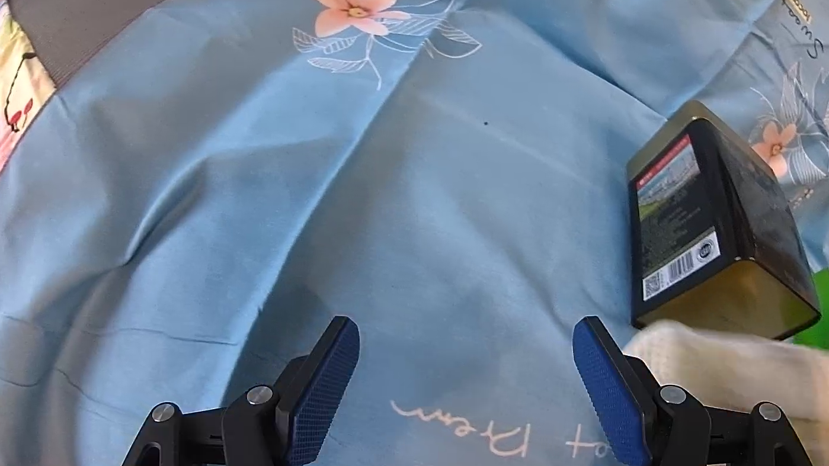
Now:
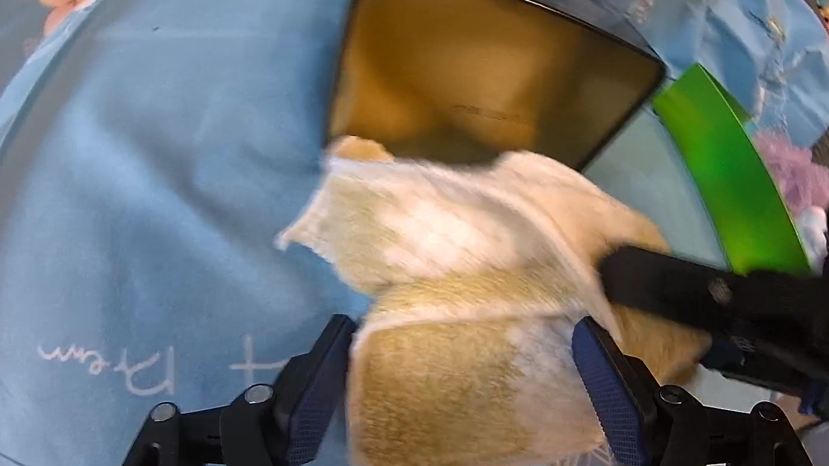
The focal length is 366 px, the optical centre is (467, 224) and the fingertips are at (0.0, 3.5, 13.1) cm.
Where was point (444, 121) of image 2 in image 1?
[697, 307]
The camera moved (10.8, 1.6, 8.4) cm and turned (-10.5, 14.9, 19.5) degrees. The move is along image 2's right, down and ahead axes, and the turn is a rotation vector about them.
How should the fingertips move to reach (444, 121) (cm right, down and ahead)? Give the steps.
Same point in image 1: (697, 307)
Lens distortion: too large to triangulate
Depth by eye ≈ 13.0 cm
Right of the camera = (x - centre x) · depth / focal length = (444 - 467) · 13.0 / 366 = -0.8 cm
Down from the camera = (y - centre y) · depth / focal length = (121 - 224) · 13.0 / 366 = -3.7 cm
From the fingertips = (right, down, depth) - fingertips = (-0.8, -3.7, 13.0) - (0.0, 3.5, 13.1) = (-0.8, -7.2, -0.1) cm
Between the fingers? no
